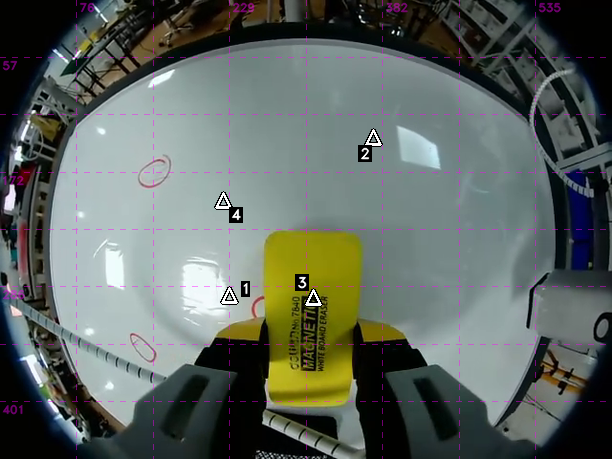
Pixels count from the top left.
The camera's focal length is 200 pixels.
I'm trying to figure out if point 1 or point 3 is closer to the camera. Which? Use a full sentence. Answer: Of point 1 and point 3, the shallower in depth is point 3.
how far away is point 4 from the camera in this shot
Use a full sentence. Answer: As far as I can tell, point 4 is 12.6 centimetres from the camera.
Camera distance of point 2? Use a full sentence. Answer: In camera coordinates, point 2 has a depth of 12.9 centimetres.
